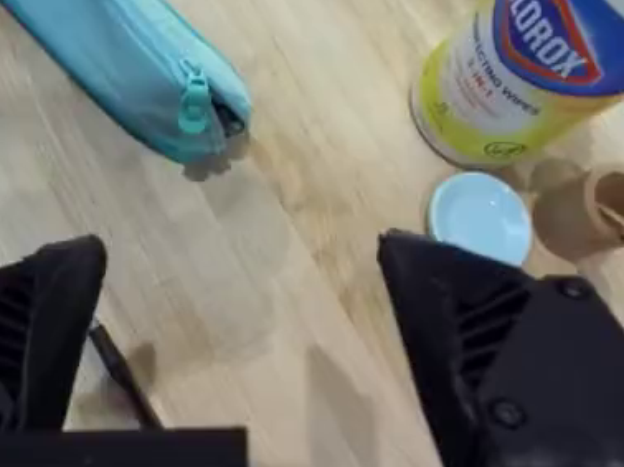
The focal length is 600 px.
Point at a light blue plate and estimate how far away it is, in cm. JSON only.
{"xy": [479, 212], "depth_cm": 44.4}
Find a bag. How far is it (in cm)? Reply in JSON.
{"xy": [126, 47], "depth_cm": 35.6}
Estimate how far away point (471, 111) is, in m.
0.406
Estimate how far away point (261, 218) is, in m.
0.427
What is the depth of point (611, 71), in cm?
31.8
